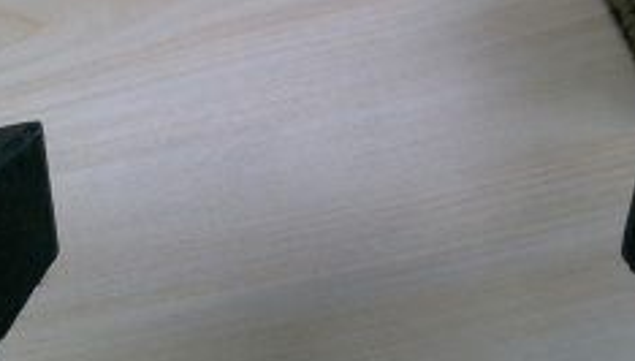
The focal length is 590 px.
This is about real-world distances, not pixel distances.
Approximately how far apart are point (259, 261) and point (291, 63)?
0.056 metres

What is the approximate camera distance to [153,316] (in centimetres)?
14.5

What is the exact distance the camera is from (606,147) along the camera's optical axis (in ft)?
0.518

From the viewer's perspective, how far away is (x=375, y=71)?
0.541 feet

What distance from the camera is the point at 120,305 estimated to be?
145 mm

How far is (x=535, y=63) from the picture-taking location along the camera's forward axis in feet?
0.544

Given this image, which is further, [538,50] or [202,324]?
[538,50]

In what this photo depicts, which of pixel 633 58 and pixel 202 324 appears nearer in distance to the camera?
pixel 202 324

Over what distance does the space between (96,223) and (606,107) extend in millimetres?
140

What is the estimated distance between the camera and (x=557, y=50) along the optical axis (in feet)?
0.548

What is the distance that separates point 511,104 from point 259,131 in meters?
0.069

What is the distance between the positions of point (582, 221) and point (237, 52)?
0.336ft

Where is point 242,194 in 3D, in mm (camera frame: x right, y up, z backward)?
(-20, -3, -154)

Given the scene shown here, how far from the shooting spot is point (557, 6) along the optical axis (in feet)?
0.562

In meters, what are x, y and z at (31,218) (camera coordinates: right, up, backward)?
(-0.042, -0.005, -0.084)

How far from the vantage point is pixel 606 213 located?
153 mm

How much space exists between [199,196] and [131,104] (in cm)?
3.4

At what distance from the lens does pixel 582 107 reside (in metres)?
0.162

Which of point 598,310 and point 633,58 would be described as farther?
point 633,58

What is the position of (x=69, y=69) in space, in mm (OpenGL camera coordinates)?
(-72, 32, -165)

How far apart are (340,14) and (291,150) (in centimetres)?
4.5
